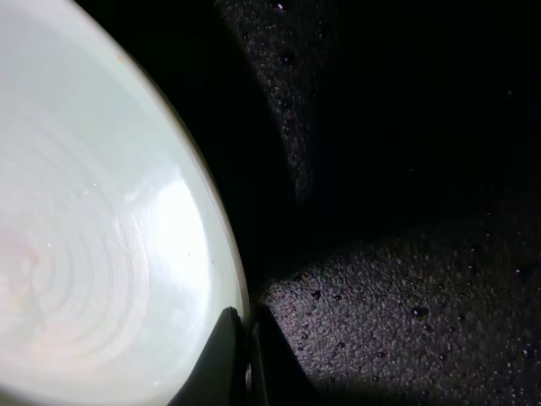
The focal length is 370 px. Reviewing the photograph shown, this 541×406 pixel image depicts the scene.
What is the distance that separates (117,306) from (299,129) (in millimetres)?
78

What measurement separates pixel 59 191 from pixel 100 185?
15mm

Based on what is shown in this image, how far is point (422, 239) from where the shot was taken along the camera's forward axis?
0.093 m

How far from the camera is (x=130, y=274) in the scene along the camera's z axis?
0.346 feet

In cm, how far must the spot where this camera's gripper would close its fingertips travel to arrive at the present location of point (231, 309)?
0.8

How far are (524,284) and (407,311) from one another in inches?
1.09

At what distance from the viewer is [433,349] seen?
0.106 m

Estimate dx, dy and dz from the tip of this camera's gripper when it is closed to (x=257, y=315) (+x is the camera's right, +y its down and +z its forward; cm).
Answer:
(0.6, -0.8, -0.8)

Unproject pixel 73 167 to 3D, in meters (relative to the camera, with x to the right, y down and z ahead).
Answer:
(-0.054, -0.010, 0.095)

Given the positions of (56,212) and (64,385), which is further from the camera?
(64,385)

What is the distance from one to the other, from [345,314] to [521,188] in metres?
0.053

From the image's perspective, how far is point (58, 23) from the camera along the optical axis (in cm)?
8.2

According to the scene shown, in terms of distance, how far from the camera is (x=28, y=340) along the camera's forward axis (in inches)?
4.91

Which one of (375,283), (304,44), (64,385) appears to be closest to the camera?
(304,44)

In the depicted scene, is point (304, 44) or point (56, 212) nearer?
point (304, 44)

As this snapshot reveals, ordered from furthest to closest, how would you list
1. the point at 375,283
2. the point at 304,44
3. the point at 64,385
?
the point at 64,385 > the point at 375,283 > the point at 304,44

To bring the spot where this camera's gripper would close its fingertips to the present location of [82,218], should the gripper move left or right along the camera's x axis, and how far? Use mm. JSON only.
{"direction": "left", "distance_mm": 46}

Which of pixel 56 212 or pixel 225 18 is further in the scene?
pixel 56 212

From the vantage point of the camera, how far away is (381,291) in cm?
10.1

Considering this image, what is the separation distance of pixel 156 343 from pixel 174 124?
7.0 centimetres

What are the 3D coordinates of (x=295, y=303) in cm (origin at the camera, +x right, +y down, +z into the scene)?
(0.7, 2.9, 10.8)

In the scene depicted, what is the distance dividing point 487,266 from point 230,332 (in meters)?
0.064

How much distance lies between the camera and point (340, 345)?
0.365 ft

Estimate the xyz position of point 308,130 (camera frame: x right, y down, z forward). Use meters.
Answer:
(0.009, -0.017, 0.088)

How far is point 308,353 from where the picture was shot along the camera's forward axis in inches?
4.52

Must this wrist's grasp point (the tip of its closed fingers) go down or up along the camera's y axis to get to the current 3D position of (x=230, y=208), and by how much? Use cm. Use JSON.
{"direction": "up", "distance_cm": 3.3}

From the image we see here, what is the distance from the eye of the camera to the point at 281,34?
0.263 feet
